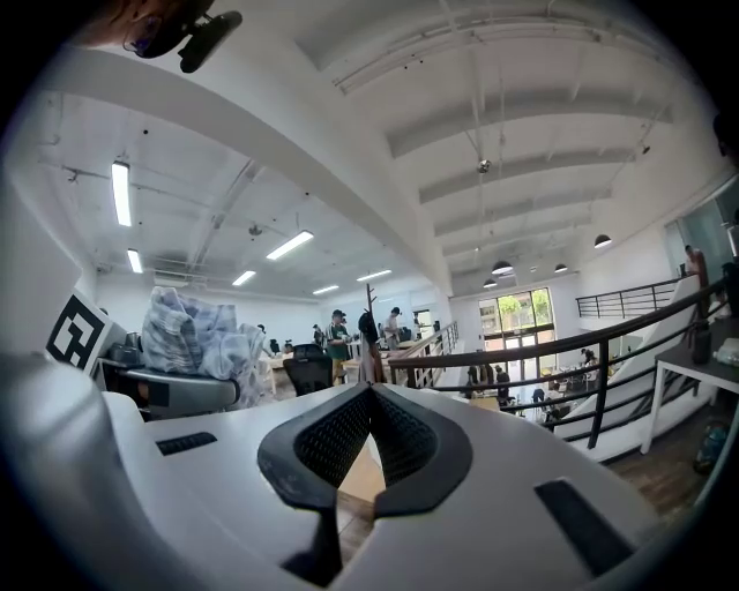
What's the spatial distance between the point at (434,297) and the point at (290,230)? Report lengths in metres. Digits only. 5.10
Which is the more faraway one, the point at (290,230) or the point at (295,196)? point at (290,230)
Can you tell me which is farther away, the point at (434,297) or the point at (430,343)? point at (434,297)
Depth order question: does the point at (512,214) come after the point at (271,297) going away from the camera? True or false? False
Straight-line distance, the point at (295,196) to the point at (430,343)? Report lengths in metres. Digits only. 3.40
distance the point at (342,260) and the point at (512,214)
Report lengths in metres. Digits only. 5.40
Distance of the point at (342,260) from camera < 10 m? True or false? True
